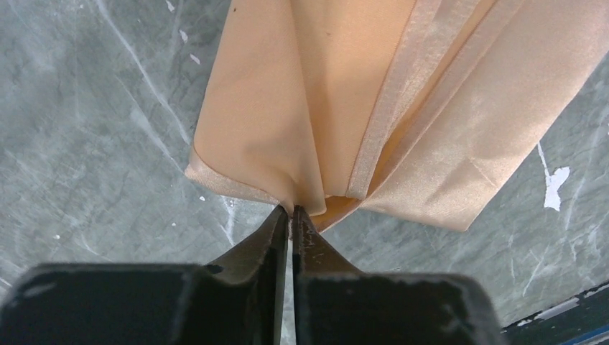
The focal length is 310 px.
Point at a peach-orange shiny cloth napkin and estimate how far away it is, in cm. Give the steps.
Location: (383, 103)
Endpoints: (200, 115), (557, 115)
Size in pixels = 557 - 200 = 357 px
Actual size ≈ 16.5 cm
Distance = focal length × actual size / size in pixels = 310 × 16.5 / 357 = 14.3 cm
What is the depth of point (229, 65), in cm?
11.8
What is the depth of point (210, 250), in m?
0.175
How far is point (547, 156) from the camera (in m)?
0.167
